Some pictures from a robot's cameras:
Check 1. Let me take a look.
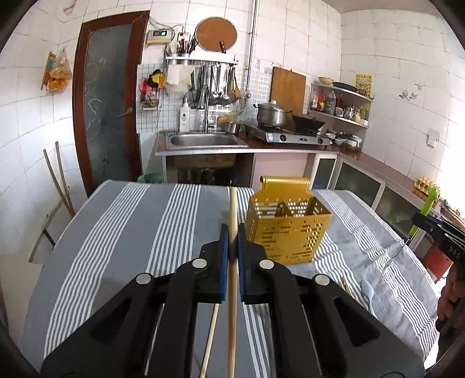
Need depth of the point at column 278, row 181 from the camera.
34.0 cm

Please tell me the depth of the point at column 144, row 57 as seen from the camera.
103.8 cm

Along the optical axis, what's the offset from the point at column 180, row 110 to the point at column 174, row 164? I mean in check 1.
-27.8 cm

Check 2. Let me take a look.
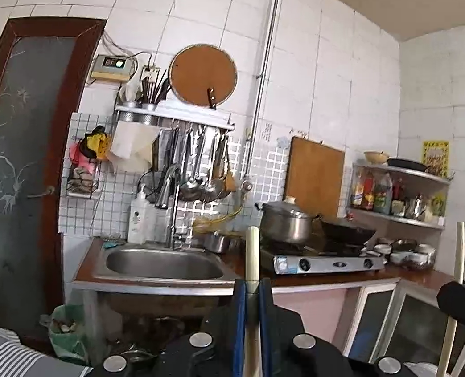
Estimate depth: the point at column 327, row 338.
117.2 cm

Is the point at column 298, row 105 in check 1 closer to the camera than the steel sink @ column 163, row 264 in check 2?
no

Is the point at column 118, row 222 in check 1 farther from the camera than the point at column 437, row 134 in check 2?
no

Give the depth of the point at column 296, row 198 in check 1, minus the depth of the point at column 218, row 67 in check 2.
-104.1 cm

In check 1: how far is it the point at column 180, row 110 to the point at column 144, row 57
58.4 cm

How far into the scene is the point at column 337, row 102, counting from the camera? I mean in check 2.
174.2 cm

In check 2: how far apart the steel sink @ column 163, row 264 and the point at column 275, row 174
84.4 cm

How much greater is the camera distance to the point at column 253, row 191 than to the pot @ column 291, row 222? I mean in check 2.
35.4 cm

